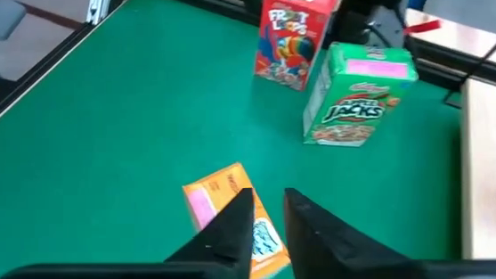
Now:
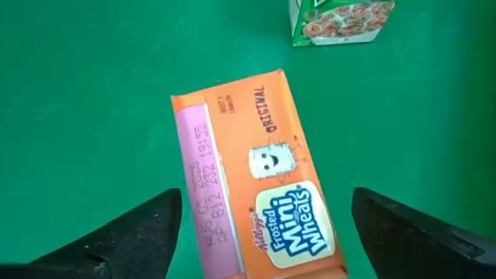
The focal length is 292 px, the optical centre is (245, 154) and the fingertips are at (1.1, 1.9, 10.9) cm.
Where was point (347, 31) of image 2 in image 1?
[342, 139]
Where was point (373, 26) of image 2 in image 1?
[360, 138]
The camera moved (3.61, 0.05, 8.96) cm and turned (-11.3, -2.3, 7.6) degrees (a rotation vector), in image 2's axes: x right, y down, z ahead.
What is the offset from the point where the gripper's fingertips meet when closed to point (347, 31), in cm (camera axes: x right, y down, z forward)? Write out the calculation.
Same point in image 1: (342, 139)
Lens distortion: small
Corrected for the turn = (342, 139) rotated by (11.3, 2.3, -7.6) degrees = (352, 65)
Parallax in y = 65 - 31 = 34 px
Pixels from centre = 65 - 154 = -89 px
Depth = (focal length · move down - pixels from centre · move ahead) / parallax = (292 · 0.05 - (-89) · 8.96) / 34 = (14.6 - (-797.44)) / 34 = 812.04 / 34 = 23.9 cm
Right of the camera = (x - centre x) · depth / focal length = (347 - 245) · 23.9 / 292 = 8.3 cm
Down from the camera = (y - centre y) · depth / focal length = (31 - 154) · 23.9 / 292 = -10.1 cm
Offset = (right, down, depth) - fingertips = (8.3, -10.1, 23.9) - (1.1, 1.9, 10.9) = (7.2, -12.0, 13.0) cm
If I closed now, would that point be between the fingertips? no
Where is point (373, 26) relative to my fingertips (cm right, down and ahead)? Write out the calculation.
Same point in image 1: (360, 138)
Lens distortion: small
Corrected for the turn = (360, 138) rotated by (11.3, 2.3, -7.6) degrees = (371, 61)
Parallax in y = 61 - 26 = 35 px
Pixels from centre = 61 - 154 = -93 px
Depth = (focal length · move down - pixels from centre · move ahead) / parallax = (292 · 0.05 - (-93) · 8.96) / 35 = (14.6 - (-833.28)) / 35 = 847.88 / 35 = 24.2 cm
Right of the camera = (x - centre x) · depth / focal length = (373 - 245) · 24.2 / 292 = 10.6 cm
Down from the camera = (y - centre y) · depth / focal length = (26 - 154) · 24.2 / 292 = -10.6 cm
Offset = (right, down, depth) - fingertips = (10.6, -10.6, 24.2) - (1.1, 1.9, 10.9) = (9.5, -12.5, 13.3) cm
If I closed now, would that point be between the fingertips? no
